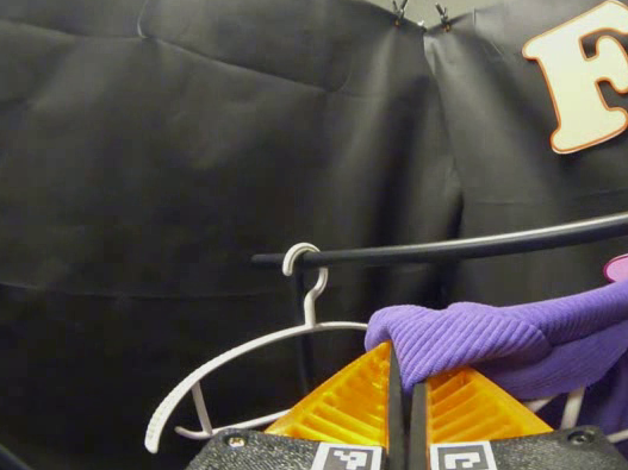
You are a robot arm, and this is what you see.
depth from camera for the spot at <467, 357>
(Unit: mm) A rough figure will do. Reply in plain English. The camera is 115 millimeters from the spot at <467, 357>.
What's the camera depth reading for the spot at <493, 408>, in mm? A rough figure will do. Reply in plain English. About 89 millimeters.
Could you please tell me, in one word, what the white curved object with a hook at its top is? Hanger
distance from camera to the spot at <126, 47>, in mm? A rough figure will do. Reply in plain English. Close to 423 millimeters.
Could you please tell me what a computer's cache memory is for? Keeping frequently used data quickly accessible
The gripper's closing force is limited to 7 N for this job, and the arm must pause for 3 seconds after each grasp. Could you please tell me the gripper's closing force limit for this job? The gripper's closing force is limited to 7 N.
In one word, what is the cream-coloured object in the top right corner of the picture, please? Letter
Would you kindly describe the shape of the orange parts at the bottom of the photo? Roughly triangular, ridged wedges
Between the black rail near <552, 237> and the spot at <185, 342>, how much farther out is the latter, in mm? A rough figure will do. Reply in plain English. Roughly 220 millimeters farther from the camera.
